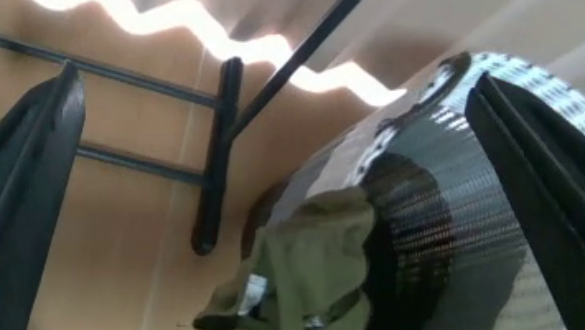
**Question:** What's the distance from my viewpoint to point (241, 94)?
**Answer:** Approx. 1016 mm.

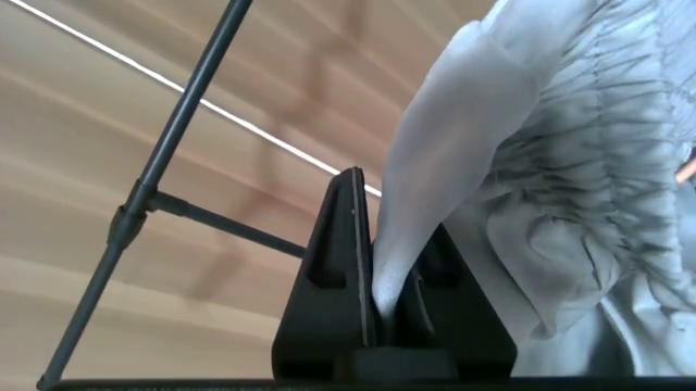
**Question:** What's the distance from my viewpoint to point (42, 344)?
**Answer:** Approx. 638 mm.

